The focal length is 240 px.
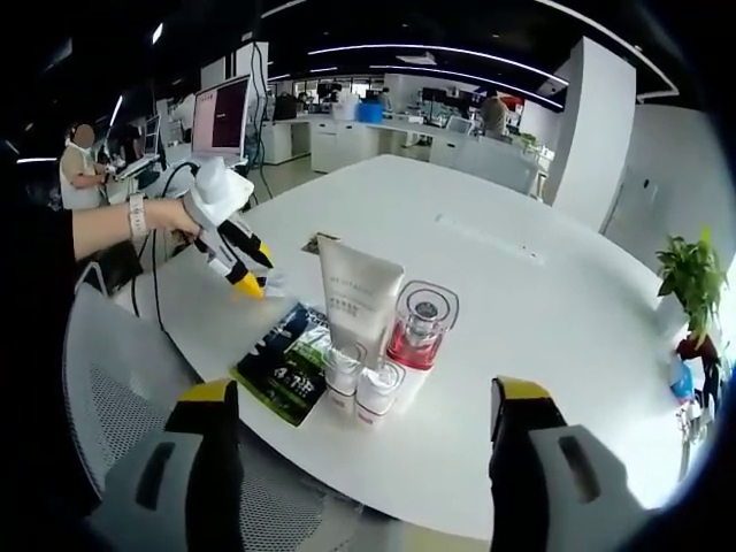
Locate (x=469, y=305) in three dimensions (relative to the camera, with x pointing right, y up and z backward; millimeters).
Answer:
(168, -48, -365)

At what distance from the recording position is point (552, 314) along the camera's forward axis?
13.87 inches

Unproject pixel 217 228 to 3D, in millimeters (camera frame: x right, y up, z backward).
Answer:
(-217, 69, -304)

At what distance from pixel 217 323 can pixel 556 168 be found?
2906 mm

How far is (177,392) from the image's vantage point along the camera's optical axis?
219 millimetres

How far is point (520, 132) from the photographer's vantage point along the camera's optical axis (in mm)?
3305

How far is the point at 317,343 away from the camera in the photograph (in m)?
0.30

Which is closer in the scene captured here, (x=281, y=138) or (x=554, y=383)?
(x=554, y=383)

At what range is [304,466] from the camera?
18.1 centimetres

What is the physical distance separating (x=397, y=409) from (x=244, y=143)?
0.64m

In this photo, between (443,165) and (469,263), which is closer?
(469,263)

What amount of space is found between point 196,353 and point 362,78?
598.6 cm

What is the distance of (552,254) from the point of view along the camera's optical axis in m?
0.51

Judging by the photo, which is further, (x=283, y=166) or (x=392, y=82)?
(x=392, y=82)

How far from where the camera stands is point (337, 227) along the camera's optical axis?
527 millimetres

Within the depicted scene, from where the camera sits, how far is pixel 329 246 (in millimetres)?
152

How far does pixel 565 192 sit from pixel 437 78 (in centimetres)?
393.6

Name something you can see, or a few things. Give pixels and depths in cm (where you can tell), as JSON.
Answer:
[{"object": "gold sachet", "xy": [312, 245]}, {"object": "upright tube", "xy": [358, 292], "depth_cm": 15.7}, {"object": "pouches", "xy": [288, 357], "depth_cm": 27.8}, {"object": "monitor", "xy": [219, 114], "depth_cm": 47.5}, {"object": "potted plant", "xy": [694, 276]}, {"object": "mesh chair", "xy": [114, 391]}]
